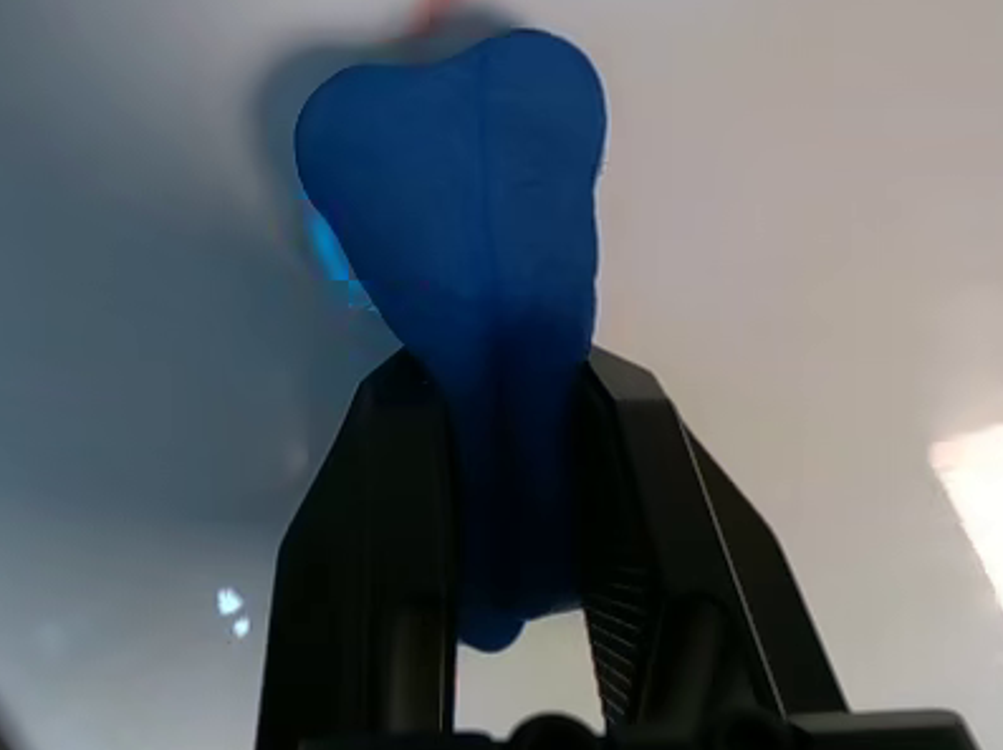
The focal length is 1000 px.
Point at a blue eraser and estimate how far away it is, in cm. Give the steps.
Location: (450, 170)
Edges: (435, 64), (560, 611)
Apparent size = sqrt((560 - 435)^2 + (611 - 64)^2) = 561 px
Actual size: about 7.1 cm
Distance = focal length * actual size / apparent size = 1000 * 7.1 / 561 = 12.7 cm
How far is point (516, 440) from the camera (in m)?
0.125
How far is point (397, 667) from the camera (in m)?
0.080
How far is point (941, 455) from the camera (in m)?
0.162
